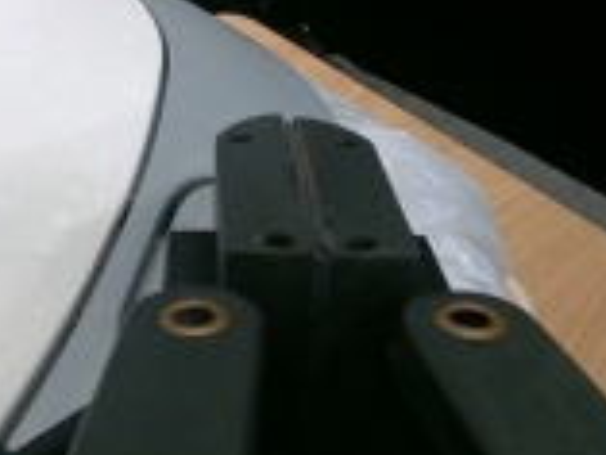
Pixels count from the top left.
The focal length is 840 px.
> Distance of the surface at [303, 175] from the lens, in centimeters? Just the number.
10.1
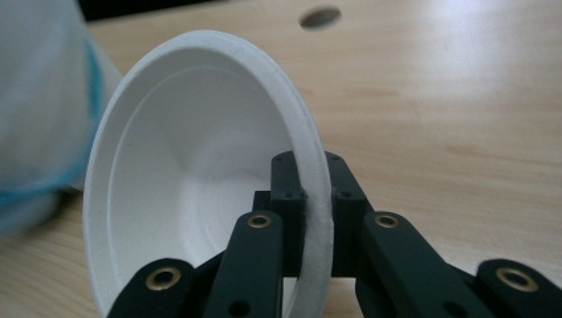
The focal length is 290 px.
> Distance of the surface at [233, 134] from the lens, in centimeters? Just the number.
18.5
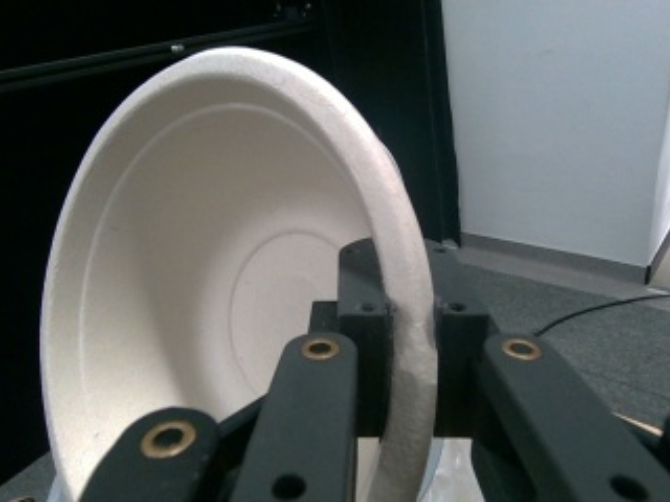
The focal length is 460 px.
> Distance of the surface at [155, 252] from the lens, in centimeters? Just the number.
19.3
